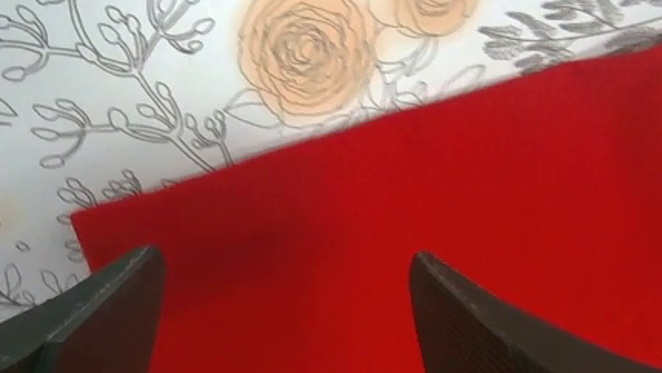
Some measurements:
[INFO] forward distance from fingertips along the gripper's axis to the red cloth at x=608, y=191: 5 centimeters.
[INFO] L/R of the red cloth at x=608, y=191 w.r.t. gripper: Right.
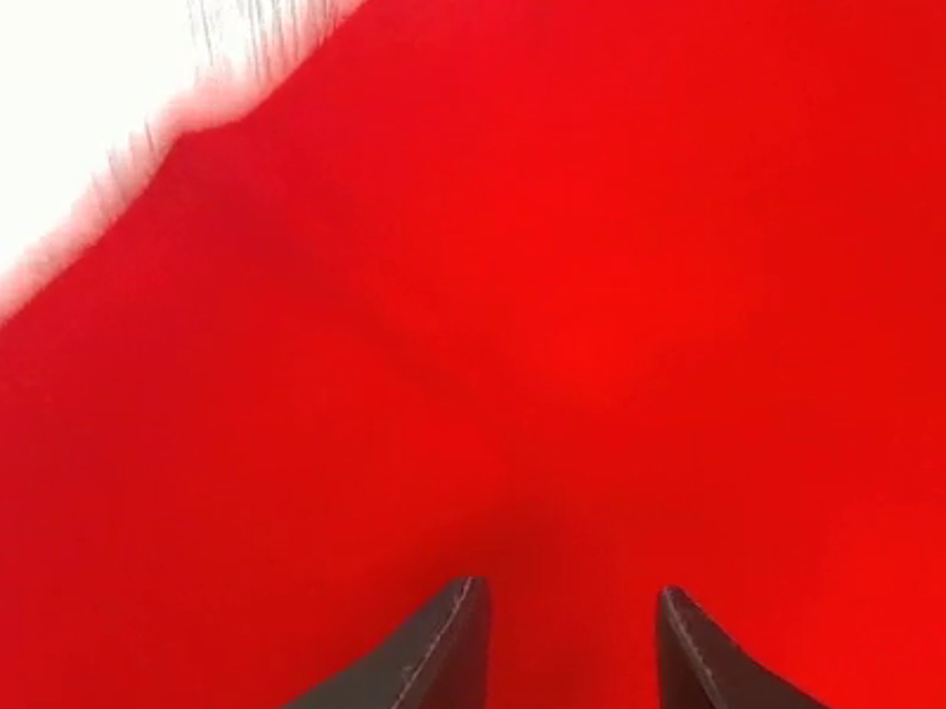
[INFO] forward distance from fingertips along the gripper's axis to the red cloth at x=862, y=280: 9 centimeters.
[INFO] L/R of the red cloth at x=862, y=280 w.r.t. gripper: Right.
